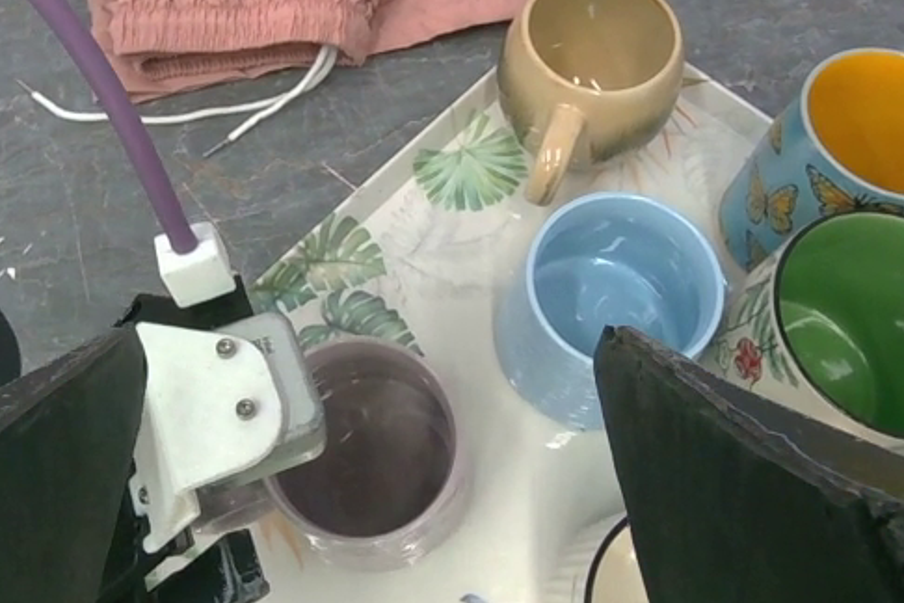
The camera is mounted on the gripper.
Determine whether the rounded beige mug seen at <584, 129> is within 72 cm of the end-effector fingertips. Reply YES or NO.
YES
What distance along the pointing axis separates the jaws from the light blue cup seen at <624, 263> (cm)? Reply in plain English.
The light blue cup seen at <624, 263>: 19.2 cm.
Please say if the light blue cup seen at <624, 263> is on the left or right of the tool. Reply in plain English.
Right, that's it.
